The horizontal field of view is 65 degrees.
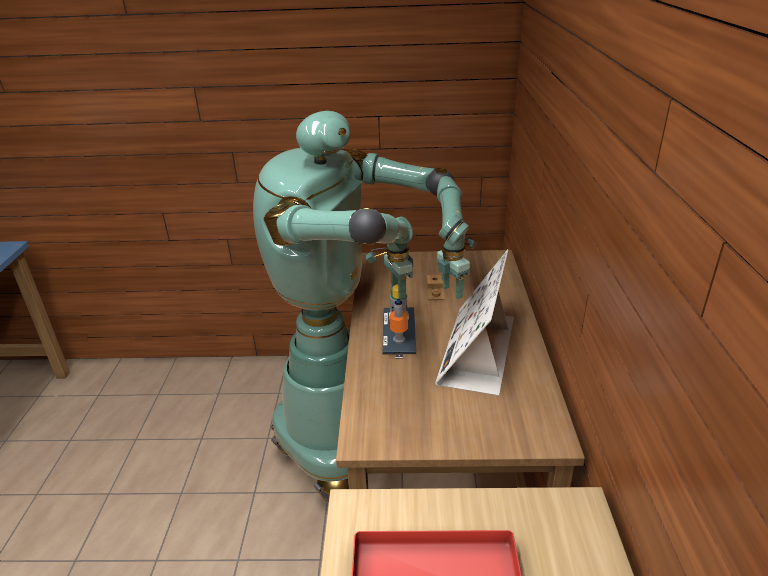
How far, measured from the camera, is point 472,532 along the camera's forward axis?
128.4 centimetres

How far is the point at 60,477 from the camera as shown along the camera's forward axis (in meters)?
2.530

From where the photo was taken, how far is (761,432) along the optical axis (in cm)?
81.2

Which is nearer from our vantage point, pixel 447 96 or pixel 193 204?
pixel 447 96

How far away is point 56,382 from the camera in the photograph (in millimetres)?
3062

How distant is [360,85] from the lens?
8.038 ft

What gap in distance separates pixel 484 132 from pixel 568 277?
1031 mm

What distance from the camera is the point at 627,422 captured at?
51.09 inches

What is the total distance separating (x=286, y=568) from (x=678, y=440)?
5.155 feet

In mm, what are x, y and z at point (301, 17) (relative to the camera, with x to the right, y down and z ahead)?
(-320, -1048, 2319)

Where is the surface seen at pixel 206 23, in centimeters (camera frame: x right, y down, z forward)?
(-69.2, -103.2, 233.6)

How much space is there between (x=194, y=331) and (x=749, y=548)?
272.8 centimetres

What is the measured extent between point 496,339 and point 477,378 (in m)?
0.215

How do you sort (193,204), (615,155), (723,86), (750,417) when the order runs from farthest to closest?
(193,204) → (615,155) → (723,86) → (750,417)

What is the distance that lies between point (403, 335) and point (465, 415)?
40.9cm

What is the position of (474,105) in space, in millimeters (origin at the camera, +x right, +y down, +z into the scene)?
(376, -758, 2485)

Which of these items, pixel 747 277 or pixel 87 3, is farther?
pixel 87 3

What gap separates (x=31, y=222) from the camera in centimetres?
280.1

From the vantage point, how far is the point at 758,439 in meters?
0.819

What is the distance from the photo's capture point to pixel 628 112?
49.67 inches

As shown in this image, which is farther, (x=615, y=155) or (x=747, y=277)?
(x=615, y=155)

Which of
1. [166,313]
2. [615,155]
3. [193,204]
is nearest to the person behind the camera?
[615,155]

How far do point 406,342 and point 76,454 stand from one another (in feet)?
5.470
